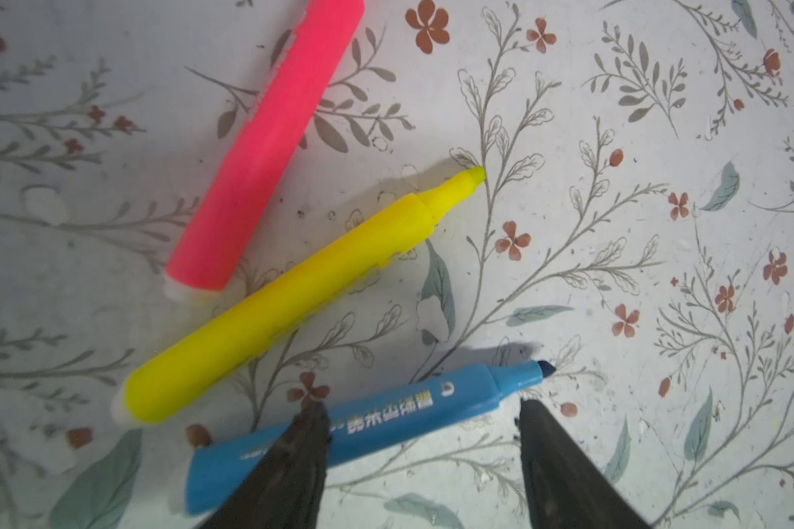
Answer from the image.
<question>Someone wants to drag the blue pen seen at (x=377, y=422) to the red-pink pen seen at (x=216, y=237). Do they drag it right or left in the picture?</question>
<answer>left</answer>
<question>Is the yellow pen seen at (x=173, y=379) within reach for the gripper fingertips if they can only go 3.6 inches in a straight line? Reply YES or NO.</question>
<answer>YES</answer>
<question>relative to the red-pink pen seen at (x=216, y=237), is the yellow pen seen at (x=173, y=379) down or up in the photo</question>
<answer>down</answer>
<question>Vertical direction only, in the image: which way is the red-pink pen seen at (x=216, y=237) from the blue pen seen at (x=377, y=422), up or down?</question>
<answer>up</answer>
